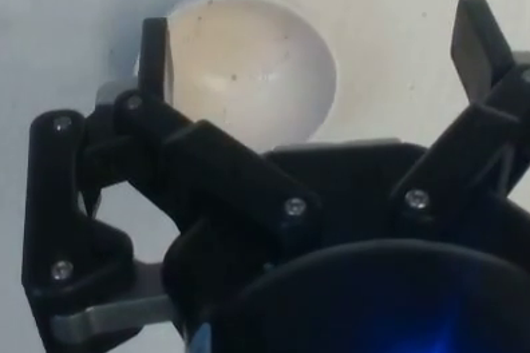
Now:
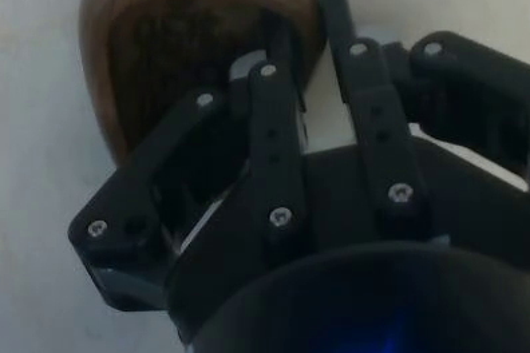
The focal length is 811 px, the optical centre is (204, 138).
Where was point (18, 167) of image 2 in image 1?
out of view
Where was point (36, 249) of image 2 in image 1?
out of view
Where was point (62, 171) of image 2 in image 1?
out of view
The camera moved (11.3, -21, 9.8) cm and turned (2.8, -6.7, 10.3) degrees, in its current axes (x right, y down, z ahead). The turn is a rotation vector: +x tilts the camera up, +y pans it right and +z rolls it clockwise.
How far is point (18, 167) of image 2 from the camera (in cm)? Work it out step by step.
In image 1: out of view, so can't triangulate
Depth by eye ≈ 30.1 cm
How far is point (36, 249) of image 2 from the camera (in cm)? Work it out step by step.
In image 1: out of view, so can't triangulate
Depth by eye ≈ 32.4 cm
